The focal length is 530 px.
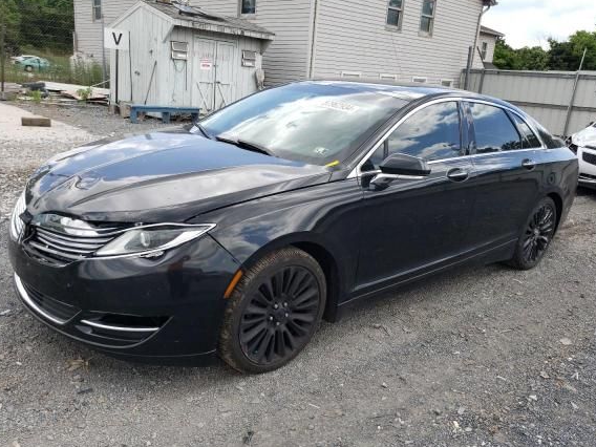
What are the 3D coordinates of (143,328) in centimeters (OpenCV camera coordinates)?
(-76, 51, 259)

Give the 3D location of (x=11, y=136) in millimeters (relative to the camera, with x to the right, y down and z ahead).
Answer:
(-5258, -1586, 9683)

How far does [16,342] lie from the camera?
309 cm

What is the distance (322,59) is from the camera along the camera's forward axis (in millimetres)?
17053

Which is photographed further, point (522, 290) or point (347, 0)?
point (347, 0)

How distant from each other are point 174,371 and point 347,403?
987 millimetres

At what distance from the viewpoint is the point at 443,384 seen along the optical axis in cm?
314

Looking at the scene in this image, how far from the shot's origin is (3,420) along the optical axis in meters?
2.49

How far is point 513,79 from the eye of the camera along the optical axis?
1910 centimetres

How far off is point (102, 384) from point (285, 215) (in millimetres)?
1330

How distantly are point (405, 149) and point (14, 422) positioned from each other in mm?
2714

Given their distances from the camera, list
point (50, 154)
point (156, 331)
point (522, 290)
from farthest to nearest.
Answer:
point (50, 154) > point (522, 290) > point (156, 331)

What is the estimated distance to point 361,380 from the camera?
10.2ft

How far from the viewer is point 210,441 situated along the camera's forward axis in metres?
2.50

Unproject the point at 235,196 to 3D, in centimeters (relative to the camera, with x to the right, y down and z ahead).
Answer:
(-32, -14, 276)

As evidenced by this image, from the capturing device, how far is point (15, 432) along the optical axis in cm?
242

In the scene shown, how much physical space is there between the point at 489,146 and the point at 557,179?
48.1 inches

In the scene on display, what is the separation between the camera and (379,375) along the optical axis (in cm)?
318

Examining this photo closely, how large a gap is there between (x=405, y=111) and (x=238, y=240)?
1.61 metres

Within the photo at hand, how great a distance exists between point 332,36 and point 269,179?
15.3 meters

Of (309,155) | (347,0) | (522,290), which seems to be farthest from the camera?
(347,0)

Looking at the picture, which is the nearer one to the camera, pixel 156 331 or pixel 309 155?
pixel 156 331

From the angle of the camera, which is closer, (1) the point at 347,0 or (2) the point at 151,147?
(2) the point at 151,147
